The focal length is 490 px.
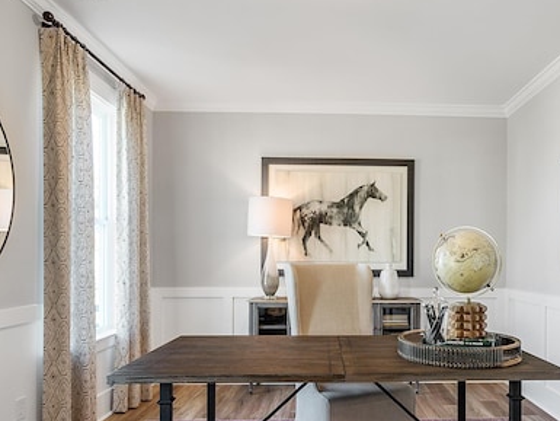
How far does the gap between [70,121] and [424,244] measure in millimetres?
2953

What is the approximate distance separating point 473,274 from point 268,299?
2.48 metres

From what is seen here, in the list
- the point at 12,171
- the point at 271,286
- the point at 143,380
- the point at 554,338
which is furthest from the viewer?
the point at 271,286

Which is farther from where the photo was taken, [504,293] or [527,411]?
[504,293]

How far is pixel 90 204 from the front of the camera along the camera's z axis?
10.7ft

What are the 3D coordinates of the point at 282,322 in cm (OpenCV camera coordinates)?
(3, 94, 412)

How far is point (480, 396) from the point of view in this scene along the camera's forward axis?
12.2 ft

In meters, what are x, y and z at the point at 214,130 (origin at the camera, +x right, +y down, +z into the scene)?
(-0.57, -0.72, 4.67)

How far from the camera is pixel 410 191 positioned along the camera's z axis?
4.43 meters

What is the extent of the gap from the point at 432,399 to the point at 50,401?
8.63 ft

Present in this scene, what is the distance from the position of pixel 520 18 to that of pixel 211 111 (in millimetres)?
2761

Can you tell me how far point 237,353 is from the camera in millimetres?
2135

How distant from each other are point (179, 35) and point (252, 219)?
1.53m

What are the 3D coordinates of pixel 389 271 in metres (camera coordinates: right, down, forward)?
(0.94, 0.53, 4.16)

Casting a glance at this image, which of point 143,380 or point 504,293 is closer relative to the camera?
point 143,380

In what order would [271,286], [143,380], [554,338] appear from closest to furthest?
[143,380], [554,338], [271,286]

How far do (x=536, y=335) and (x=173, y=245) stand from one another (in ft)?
10.5

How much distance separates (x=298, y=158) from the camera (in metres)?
4.54

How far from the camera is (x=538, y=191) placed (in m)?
3.68

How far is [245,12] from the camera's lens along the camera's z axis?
9.49ft

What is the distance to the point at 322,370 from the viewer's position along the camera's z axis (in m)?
1.80

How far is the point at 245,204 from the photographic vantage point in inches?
181
